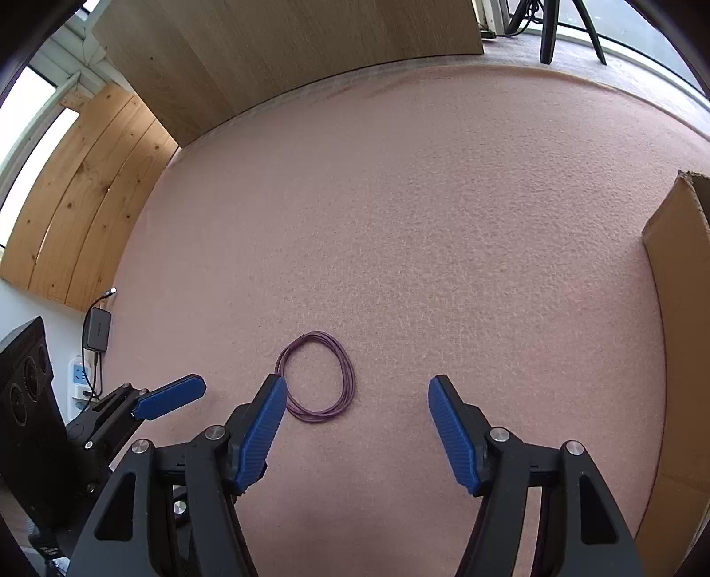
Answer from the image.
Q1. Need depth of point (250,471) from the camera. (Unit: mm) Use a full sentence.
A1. In camera coordinates, point (250,471) has a depth of 67 millimeters.

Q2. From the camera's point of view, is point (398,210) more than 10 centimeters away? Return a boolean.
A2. True

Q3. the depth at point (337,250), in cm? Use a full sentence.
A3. The camera is separated from point (337,250) by 17.0 centimeters.

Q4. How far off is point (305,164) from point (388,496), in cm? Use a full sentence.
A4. Going straight from point (388,496) to point (305,164) covers 24.7 centimeters.

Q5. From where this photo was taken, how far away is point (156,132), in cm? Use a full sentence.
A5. Point (156,132) is at a depth of 36.7 centimeters.

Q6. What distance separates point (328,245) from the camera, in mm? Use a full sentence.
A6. In camera coordinates, point (328,245) has a depth of 174 millimeters.

